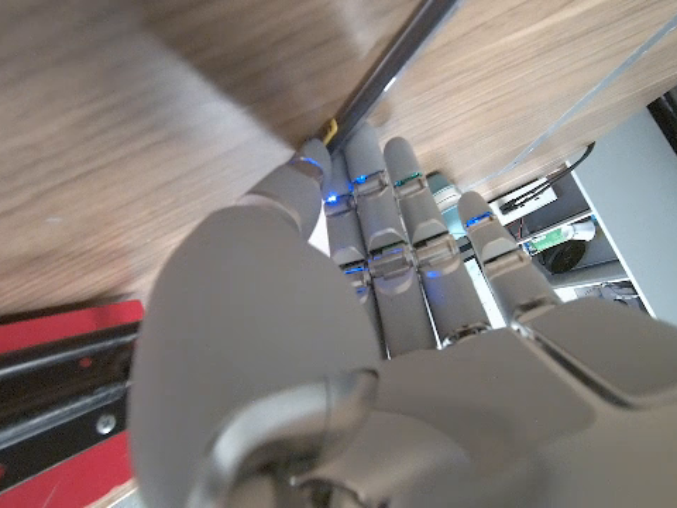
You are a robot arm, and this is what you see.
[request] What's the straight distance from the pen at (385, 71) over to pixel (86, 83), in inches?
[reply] 4
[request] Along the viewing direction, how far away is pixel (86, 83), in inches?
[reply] 3
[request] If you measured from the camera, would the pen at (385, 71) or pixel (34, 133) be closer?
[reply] pixel (34, 133)
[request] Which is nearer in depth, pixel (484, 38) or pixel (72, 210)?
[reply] pixel (72, 210)
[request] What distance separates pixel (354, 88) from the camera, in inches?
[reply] 5
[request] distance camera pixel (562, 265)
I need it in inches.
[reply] 78
